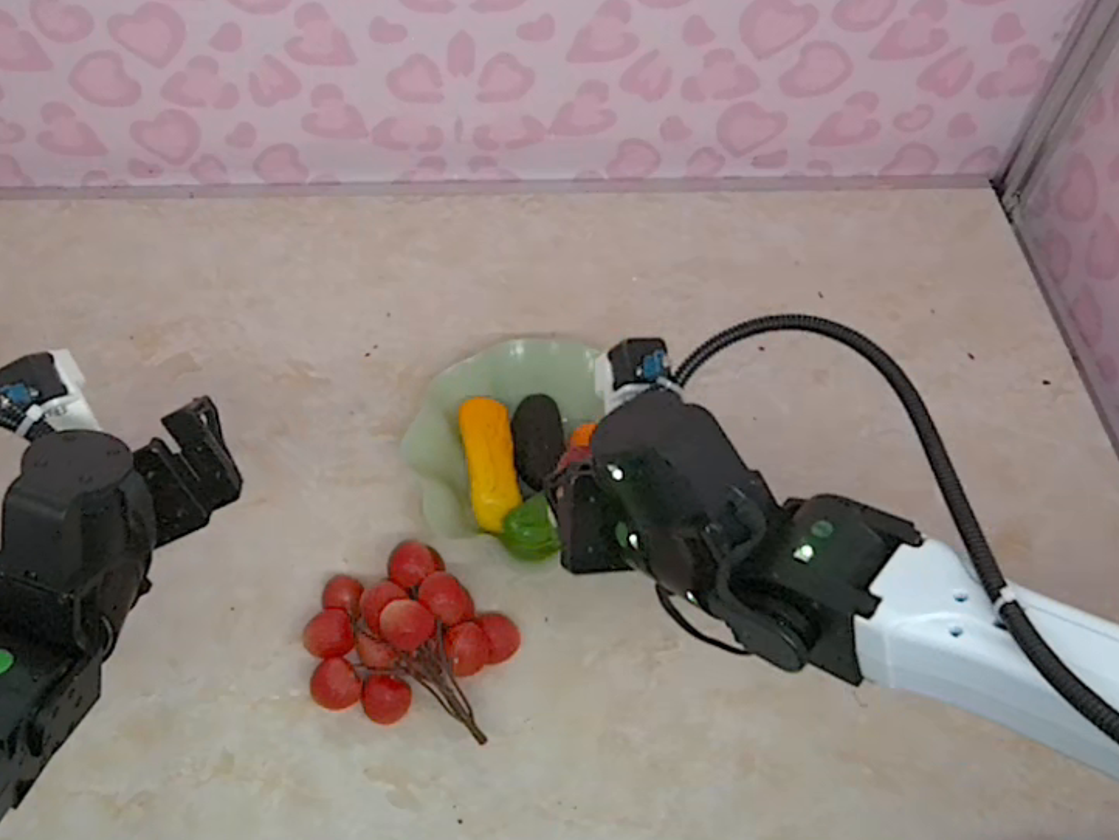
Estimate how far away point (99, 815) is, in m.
0.837
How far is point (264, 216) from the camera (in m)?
1.227
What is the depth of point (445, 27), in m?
1.118
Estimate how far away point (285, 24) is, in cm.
111.2
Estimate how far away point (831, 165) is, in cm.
126.4
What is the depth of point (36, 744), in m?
0.560
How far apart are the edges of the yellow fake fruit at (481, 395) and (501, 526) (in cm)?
11.5
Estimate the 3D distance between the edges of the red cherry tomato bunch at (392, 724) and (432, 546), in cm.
13.4
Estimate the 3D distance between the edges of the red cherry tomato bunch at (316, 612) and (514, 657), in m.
0.155
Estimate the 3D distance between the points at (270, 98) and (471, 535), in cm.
50.1
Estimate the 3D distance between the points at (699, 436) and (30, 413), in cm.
37.1
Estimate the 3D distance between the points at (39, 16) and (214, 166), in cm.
24.2
